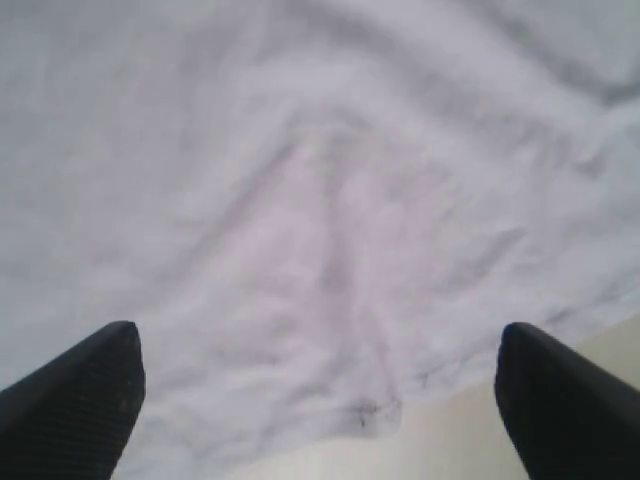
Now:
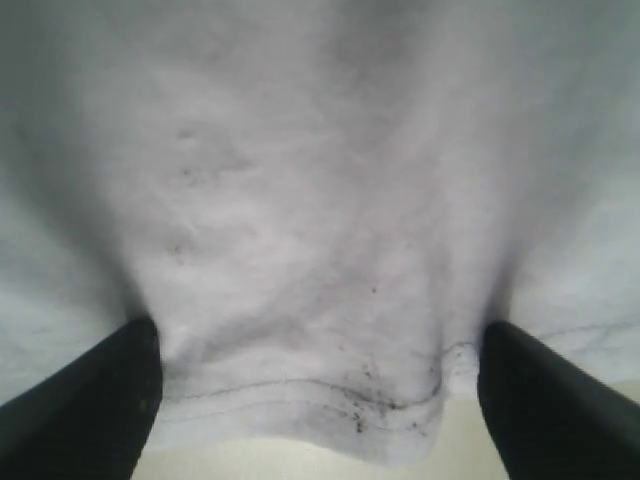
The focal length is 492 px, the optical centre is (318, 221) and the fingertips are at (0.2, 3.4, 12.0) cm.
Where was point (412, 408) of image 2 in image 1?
[384, 408]
